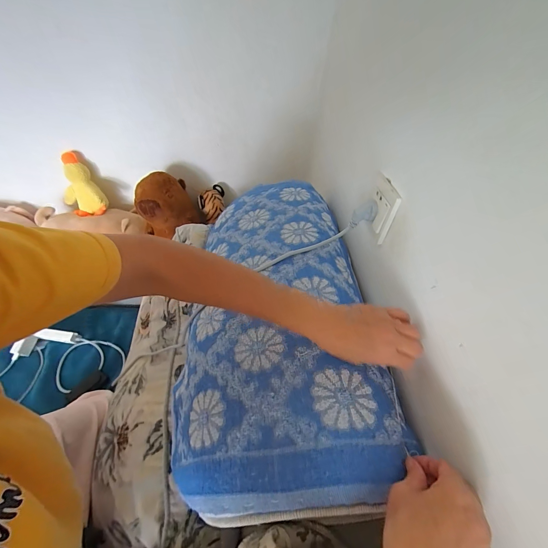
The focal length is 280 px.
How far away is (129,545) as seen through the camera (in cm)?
50.7

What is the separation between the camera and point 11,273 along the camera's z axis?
20.2 centimetres

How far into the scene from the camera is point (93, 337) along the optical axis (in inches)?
38.22

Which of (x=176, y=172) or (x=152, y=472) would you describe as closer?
(x=152, y=472)

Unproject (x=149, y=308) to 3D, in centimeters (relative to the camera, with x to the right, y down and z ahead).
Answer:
(-37.1, 10.3, 82.3)

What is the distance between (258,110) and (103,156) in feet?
1.927

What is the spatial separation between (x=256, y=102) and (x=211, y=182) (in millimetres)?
390

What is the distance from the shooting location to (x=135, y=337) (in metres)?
0.803

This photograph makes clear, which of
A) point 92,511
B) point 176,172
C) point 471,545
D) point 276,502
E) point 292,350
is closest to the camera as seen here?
point 471,545

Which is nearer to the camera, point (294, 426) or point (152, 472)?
point (294, 426)

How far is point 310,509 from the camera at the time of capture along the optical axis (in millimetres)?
288

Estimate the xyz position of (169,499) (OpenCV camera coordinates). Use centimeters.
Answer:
(-18.6, 40.0, 48.9)

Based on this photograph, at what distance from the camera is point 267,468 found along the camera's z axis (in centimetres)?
30.3

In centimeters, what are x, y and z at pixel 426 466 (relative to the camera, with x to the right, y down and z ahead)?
(15.8, 19.9, 28.5)

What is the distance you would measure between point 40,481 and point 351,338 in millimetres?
321

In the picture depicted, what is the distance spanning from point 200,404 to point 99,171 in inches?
39.75

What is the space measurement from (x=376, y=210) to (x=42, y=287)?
0.442 meters

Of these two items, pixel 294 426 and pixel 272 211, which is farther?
pixel 272 211

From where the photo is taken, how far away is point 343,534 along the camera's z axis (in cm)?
35.4

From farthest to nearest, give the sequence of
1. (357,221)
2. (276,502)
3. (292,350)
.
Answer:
(357,221) → (292,350) → (276,502)

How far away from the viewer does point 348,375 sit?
13.76 inches

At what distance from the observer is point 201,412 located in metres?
0.379

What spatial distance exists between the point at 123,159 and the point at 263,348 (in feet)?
3.064
